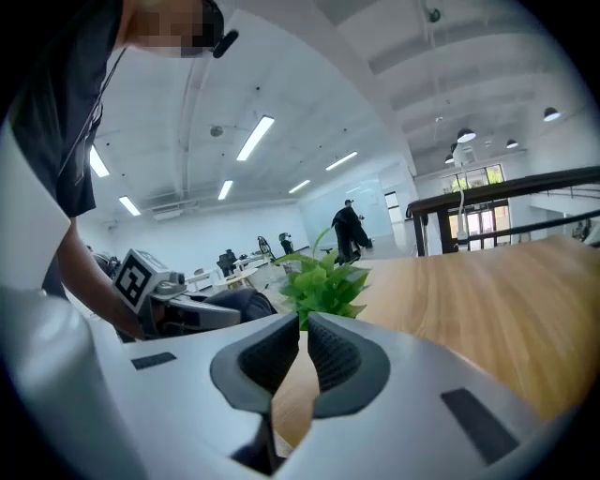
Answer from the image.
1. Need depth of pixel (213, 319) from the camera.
16.0 centimeters
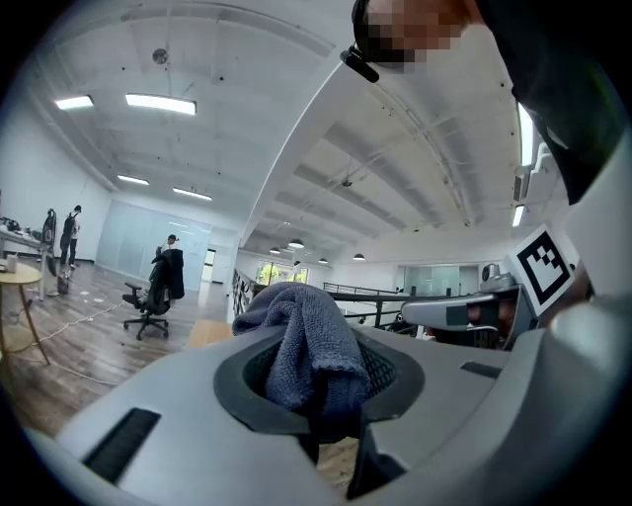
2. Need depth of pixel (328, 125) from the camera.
86.8 centimeters
